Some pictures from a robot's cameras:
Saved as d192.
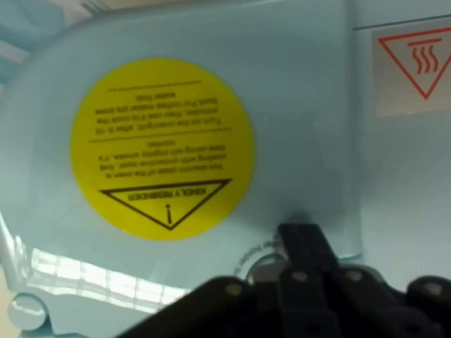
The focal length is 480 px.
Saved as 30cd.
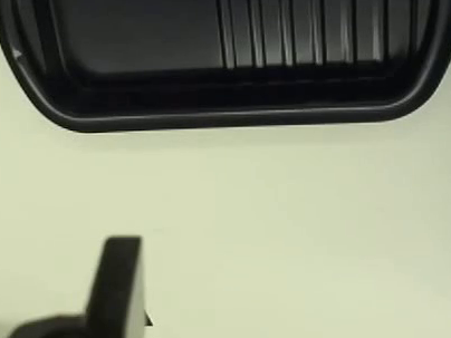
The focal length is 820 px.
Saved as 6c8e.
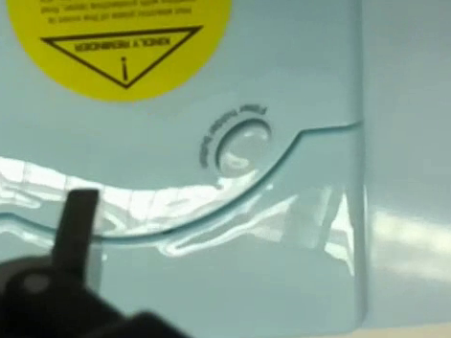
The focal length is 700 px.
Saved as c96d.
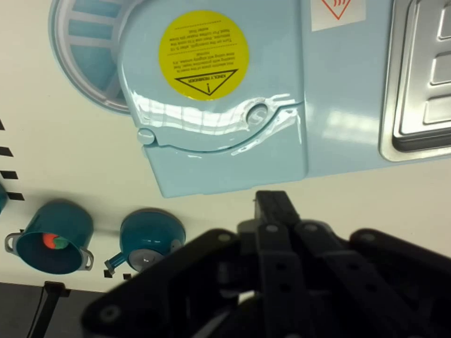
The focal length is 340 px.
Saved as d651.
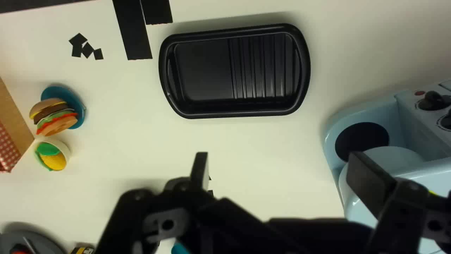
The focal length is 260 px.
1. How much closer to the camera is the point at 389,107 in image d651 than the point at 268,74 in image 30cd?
2.9 in
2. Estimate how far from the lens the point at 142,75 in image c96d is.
Around 10.0 in
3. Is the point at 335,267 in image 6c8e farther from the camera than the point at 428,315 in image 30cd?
No
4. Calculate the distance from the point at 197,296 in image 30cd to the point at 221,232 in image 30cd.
Around 2.3 in
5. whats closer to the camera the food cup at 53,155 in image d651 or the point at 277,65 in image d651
The point at 277,65 in image d651
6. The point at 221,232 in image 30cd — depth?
Around 21.6 in
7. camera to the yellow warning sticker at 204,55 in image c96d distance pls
Around 9.6 in
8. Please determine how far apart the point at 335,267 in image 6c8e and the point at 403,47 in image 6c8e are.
Around 3.0 in
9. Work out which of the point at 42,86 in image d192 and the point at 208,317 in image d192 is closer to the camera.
The point at 208,317 in image d192
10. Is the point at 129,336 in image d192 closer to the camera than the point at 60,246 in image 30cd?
Yes
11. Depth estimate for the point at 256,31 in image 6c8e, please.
Around 8.0 in
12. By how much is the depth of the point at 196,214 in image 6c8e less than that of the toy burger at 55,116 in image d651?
11.5 in
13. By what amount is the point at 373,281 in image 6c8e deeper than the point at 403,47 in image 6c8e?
Around 1.3 in
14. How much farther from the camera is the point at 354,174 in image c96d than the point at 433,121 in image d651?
9.7 in
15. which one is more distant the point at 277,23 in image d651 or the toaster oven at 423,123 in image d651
The point at 277,23 in image d651
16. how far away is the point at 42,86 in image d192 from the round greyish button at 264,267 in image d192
Around 4.0 in
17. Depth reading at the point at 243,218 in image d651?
Around 3.5 in
